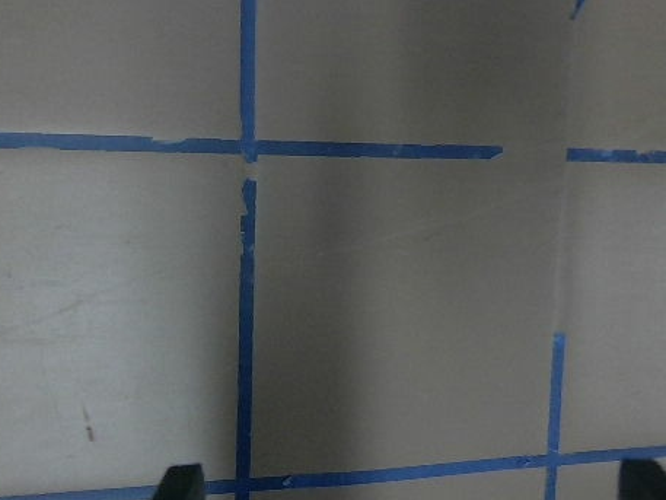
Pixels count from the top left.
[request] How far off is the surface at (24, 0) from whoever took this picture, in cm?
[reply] 42.4 centimeters
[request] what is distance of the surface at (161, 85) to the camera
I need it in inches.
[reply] 17.5 inches
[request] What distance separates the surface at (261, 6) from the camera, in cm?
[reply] 45.1 centimeters
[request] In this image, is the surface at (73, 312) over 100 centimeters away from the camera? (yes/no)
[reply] no
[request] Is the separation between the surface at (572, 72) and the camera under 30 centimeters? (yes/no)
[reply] no
